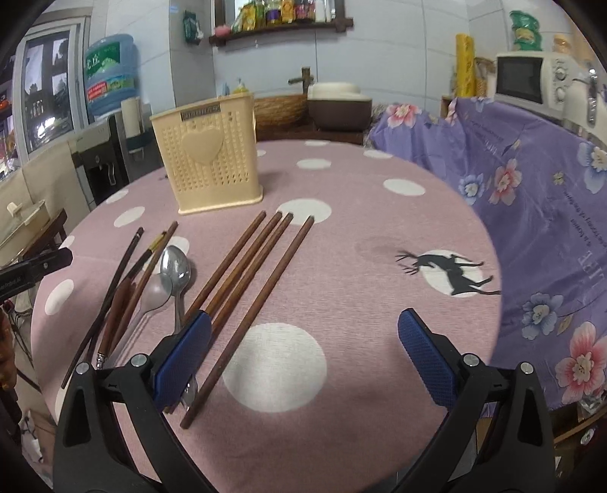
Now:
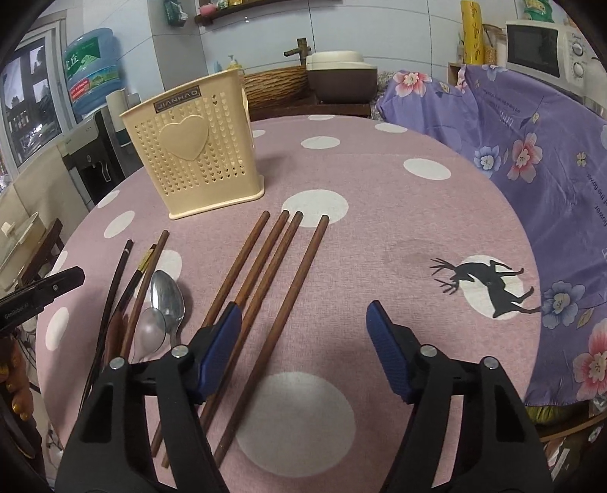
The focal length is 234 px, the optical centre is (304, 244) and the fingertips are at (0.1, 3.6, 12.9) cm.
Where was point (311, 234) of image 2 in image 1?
[298, 229]
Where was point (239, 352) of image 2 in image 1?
[232, 308]
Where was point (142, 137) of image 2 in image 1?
[167, 139]
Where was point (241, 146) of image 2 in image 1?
[248, 156]
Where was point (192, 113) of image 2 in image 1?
[211, 125]
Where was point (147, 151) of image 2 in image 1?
[169, 152]
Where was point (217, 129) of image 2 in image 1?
[230, 141]
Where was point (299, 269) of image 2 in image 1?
[286, 252]
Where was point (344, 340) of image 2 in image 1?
[319, 301]
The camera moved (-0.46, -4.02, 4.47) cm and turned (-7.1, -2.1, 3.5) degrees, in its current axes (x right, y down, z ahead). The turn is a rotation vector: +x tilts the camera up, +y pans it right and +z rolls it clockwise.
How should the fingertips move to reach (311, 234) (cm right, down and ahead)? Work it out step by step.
In image 1: (298, 229)
Lens distortion: small
With the camera's turn undone = (298, 229) rotated by (7.1, 2.1, -3.5) degrees = (305, 200)
Disparity in y = 200 - 234 = -34 px
Pixels from centre = 200 - 244 = -44 px
Depth = (focal length × move down - pixels from centre × move ahead) / disparity = (234 × (-4.02) - (-44) × 4.47) / (-34) = (-940.68 - (-196.68)) / (-34) = -744 / (-34) = 21.9 cm
Right of the camera = (x - centre x) × depth / focal length = (311 - 304) × 21.9 / 234 = 0.7 cm
Down from the camera = (y - centre y) × depth / focal length = (234 - 244) × 21.9 / 234 = -0.9 cm
Offset = (right, down, depth) - fingertips = (0.7, -0.9, 21.9) - (0.1, 3.6, 12.9) = (0.6, -4.5, 9.0) cm
Would closing now pinch that exact spot? no
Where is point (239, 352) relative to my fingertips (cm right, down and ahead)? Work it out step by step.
In image 1: (232, 308)
Lens distortion: too large to triangulate
Estimated depth ≈ 14.1 cm
Right of the camera ≈ -4.4 cm
Down from the camera ≈ 7.2 cm
Offset = (right, down, depth) - fingertips = (-4.4, 7.2, 14.1) - (0.1, 3.6, 12.9) = (-4.5, 3.6, 1.2) cm
Would closing now pinch that exact spot? no
